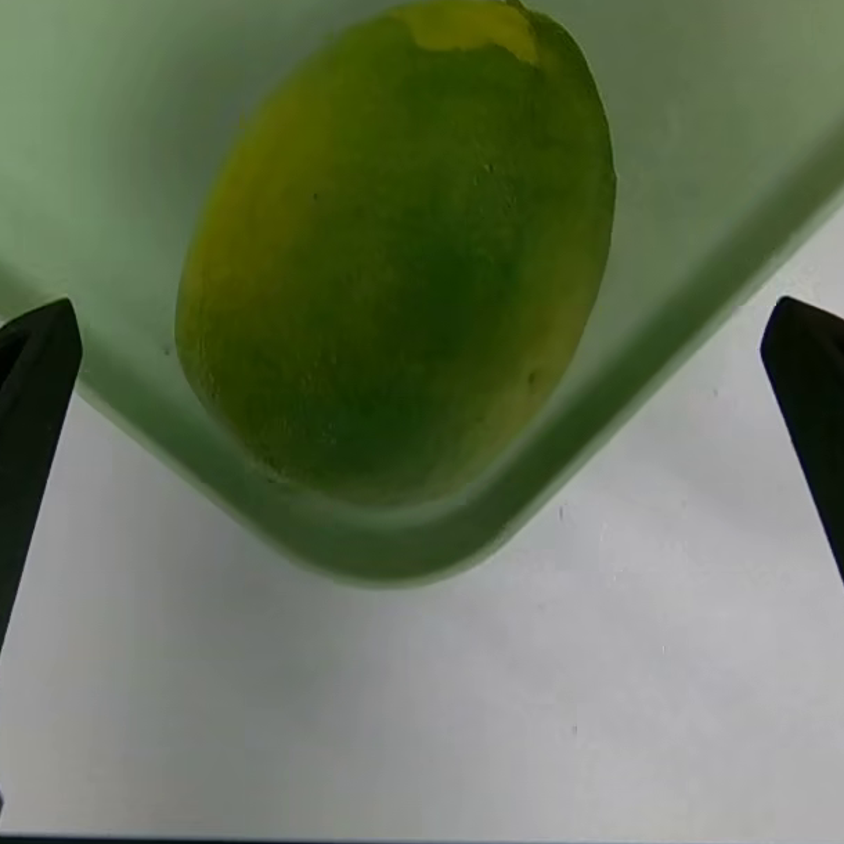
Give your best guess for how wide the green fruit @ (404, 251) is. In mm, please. 59 millimeters
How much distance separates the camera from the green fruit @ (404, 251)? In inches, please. 4.7 inches
